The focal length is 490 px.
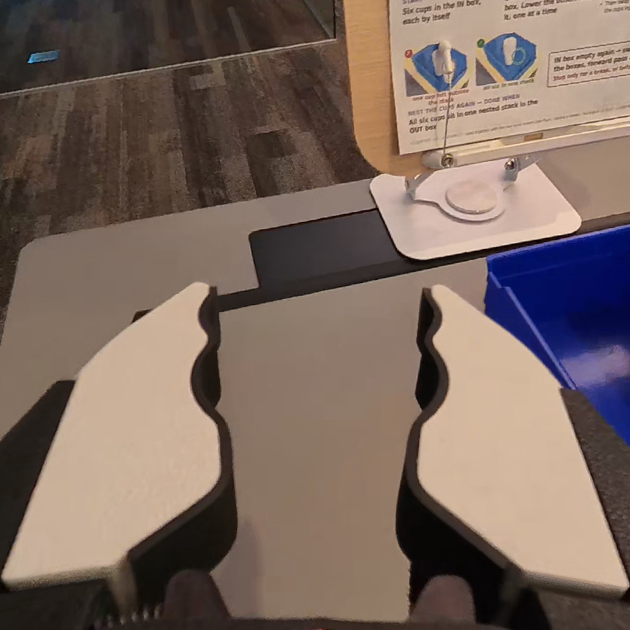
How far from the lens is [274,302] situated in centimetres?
52.8

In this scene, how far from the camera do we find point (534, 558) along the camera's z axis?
63mm

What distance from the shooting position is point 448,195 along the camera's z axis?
1.995 ft

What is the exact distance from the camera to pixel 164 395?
8.9cm

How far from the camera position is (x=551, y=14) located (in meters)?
0.41

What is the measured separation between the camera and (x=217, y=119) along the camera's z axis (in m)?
2.22

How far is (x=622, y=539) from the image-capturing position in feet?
0.21

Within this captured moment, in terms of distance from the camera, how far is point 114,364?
0.10 m

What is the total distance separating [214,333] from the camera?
0.374 feet
